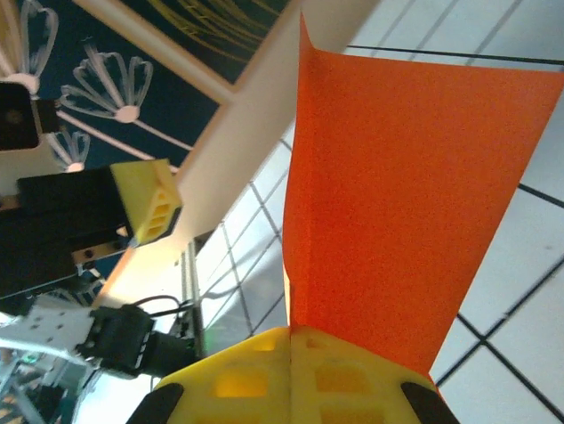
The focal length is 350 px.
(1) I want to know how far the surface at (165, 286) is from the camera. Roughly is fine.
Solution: 0.81 m
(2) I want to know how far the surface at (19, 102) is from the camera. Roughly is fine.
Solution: 0.22 m
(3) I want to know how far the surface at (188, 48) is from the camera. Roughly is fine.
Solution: 0.63 m
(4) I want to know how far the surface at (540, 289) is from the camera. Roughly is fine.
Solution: 0.22 m
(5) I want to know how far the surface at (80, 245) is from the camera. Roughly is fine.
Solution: 0.24 m
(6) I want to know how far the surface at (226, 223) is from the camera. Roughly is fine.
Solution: 0.68 m
